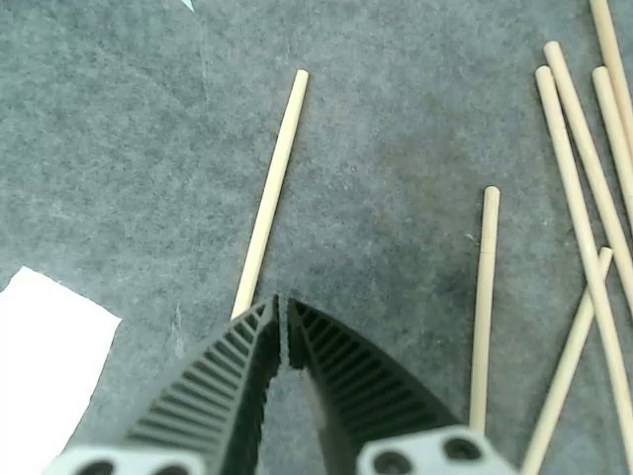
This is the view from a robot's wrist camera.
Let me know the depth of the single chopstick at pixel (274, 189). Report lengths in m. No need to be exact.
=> 0.16 m
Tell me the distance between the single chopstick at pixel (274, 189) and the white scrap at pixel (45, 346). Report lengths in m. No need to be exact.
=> 0.09 m
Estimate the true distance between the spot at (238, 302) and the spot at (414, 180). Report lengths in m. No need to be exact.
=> 0.08 m
